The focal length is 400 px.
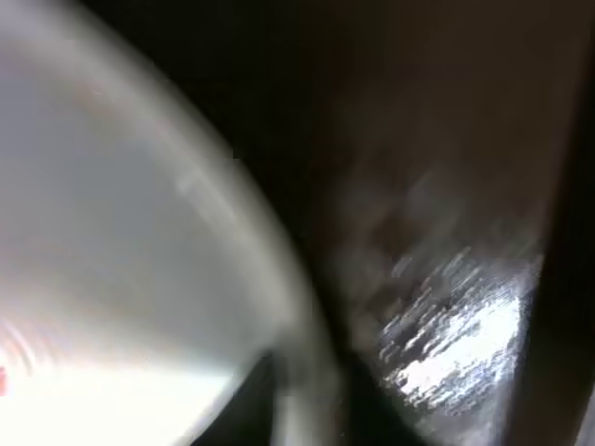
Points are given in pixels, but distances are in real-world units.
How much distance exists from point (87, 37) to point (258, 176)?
4.3 cm

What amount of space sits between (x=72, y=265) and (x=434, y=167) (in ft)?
0.279

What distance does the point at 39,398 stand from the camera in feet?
0.348

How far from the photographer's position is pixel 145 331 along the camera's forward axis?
3.90 inches

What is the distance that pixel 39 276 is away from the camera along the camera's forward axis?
3.75 inches

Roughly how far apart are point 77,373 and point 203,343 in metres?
0.035

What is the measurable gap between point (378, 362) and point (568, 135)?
6.8cm

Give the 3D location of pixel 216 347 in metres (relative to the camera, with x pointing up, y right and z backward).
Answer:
(-0.031, -0.020, -0.100)

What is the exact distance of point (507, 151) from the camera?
0.084 m

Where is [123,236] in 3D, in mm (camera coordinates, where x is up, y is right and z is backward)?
(-3, -39, -92)

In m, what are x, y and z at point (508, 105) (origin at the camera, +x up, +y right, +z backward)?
(0.024, 0.044, -0.081)

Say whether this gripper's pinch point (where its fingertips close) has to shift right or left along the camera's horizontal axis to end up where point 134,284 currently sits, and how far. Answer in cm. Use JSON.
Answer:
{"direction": "left", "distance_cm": 4.1}

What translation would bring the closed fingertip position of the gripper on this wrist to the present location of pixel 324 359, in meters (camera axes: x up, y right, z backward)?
(0.000, 0.004, -0.008)

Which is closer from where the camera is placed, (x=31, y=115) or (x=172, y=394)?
(x=31, y=115)

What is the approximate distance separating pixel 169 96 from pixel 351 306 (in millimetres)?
63

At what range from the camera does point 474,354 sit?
10.1cm

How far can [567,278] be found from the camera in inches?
3.70

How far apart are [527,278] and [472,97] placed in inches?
1.78

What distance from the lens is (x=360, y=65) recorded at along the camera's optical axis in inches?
3.16

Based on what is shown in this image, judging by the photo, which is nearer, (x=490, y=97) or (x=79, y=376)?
(x=490, y=97)

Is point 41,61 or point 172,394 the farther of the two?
point 172,394

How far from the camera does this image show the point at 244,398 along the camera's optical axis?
0.069 m

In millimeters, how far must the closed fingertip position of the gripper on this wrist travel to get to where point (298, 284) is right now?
20

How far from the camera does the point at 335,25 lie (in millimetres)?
78
